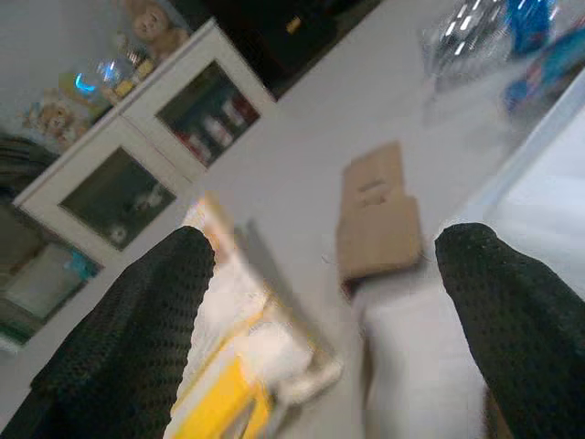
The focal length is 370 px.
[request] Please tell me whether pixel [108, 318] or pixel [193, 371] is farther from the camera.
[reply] pixel [193, 371]
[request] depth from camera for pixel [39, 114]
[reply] ~43.2 inches
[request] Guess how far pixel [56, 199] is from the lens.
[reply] ~37.5 inches
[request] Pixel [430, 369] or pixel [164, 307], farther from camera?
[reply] pixel [430, 369]
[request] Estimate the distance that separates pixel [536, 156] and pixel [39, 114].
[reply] ~51.4 inches
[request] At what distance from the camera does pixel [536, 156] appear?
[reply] ~6.6 inches
